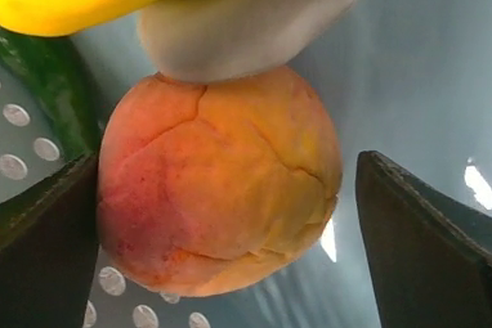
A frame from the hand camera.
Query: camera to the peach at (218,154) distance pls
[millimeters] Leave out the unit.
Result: 115
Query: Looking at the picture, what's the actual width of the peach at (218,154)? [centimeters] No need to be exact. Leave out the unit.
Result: 6
